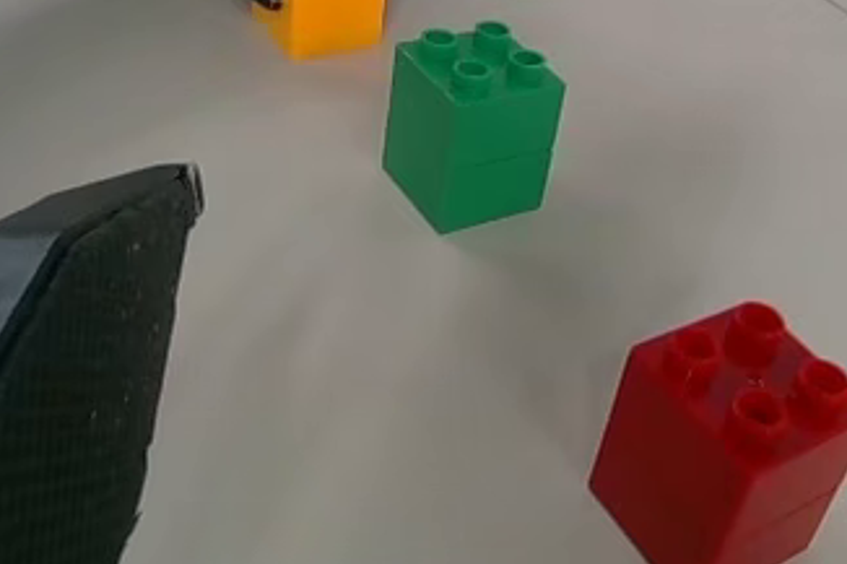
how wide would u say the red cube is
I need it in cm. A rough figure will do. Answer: Close to 5 cm.
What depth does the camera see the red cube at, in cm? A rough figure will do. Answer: I'd estimate 17 cm.
